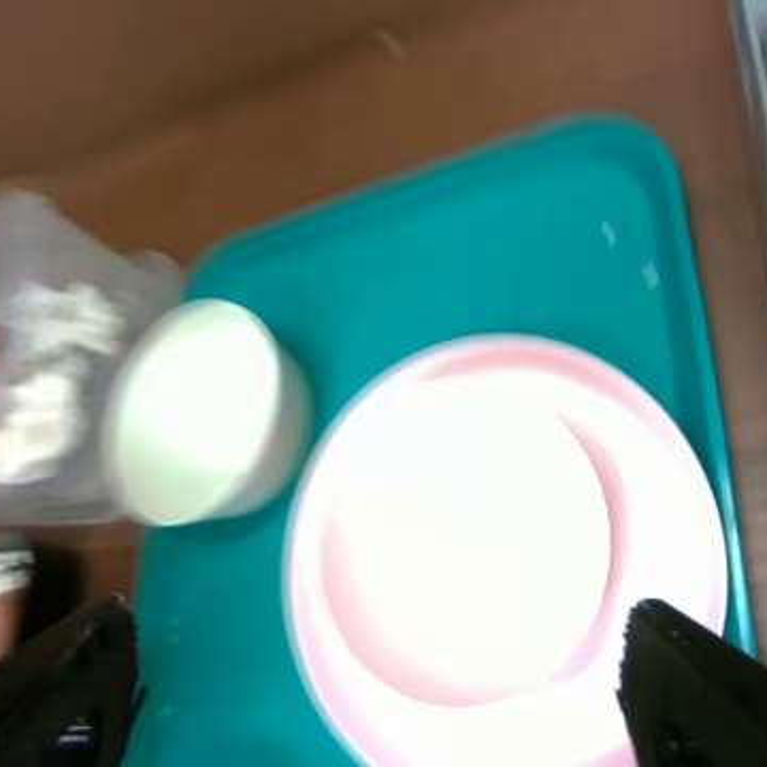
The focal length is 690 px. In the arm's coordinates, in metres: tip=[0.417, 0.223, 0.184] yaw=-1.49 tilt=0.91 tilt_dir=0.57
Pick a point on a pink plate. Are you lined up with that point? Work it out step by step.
Pink plate: pixel (546, 723)
Going straight down, the gripper lands at: (650, 630)
Error right in the picture ≈ -0.040 m
Error up in the picture ≈ -0.033 m
Picture right, in the arm's axes = (cos(yaw), sin(yaw)) = (cos(-1.49), sin(-1.49)) = (0.081, -0.997)
Picture up, in the arm's axes = (-sin(yaw), cos(yaw)) = (0.997, 0.081)
Move = error right × picture right + error up × picture up = -0.040 × (0.081, -0.997) + (-0.033) × (0.997, 0.081) = (-0.036, 0.037) m
Target = tip + move = (0.417, 0.223) + (-0.036, 0.037) = (0.381, 0.260) m
Length of the move = √((-0.036)² + 0.037²) = 0.052 m
Lined up (within 0.02 m)? 0.052 ≥ 0.02, so no
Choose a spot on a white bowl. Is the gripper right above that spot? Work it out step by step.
White bowl: pixel (205, 418)
Going straight down, the gripper lands at: (650, 630)
Error right in the picture ≈ -0.214 m
Error up in the picture ≈ 0.107 m
Picture right, in the arm's axes = (cos(yaw), sin(yaw)) = (cos(-1.49), sin(-1.49)) = (0.081, -0.997)
Picture up, in the arm's axes = (-sin(yaw), cos(yaw)) = (0.997, 0.081)
Move = error right × picture right + error up × picture up = -0.214 × (0.081, -0.997) + 0.107 × (0.997, 0.081) = (0.089, 0.222) m
Target = tip + move = (0.417, 0.223) + (0.089, 0.222) = (0.506, 0.445) m
Length of the move = √(0.089² + 0.222²) = 0.239 m
Lined up (within 0.02 m)? 0.239 ≥ 0.02, so no
